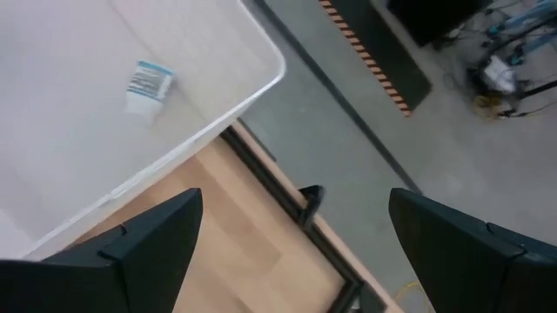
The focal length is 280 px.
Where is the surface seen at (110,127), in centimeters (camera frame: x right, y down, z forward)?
(-22.4, -4.0, 37.3)

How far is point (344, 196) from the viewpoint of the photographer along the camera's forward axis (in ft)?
5.137

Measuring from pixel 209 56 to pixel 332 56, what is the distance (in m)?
1.649

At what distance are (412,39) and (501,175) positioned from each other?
129.4 cm

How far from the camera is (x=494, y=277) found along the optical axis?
2.50 inches

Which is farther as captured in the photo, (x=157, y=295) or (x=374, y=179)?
(x=374, y=179)

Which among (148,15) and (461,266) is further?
(148,15)

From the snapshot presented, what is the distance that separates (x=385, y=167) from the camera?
1.748m

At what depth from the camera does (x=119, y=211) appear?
366mm

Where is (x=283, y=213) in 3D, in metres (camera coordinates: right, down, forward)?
(0.006, 0.093, 0.469)

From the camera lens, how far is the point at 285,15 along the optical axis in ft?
5.736

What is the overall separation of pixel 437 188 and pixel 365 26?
124.1cm

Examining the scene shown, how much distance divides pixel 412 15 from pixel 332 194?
1568mm

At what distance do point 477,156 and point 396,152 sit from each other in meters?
0.850

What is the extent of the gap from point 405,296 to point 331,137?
3.201 ft

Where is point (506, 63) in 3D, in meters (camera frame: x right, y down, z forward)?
(1.900, -0.783, 2.351)

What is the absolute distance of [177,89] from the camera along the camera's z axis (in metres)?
0.407

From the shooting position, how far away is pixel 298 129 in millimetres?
1559

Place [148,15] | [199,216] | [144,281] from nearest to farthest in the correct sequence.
[144,281] < [199,216] < [148,15]

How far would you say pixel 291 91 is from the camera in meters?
1.608

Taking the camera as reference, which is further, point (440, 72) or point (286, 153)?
point (440, 72)

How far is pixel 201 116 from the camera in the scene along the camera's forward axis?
0.412 m

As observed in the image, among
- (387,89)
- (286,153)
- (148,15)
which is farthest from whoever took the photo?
(387,89)
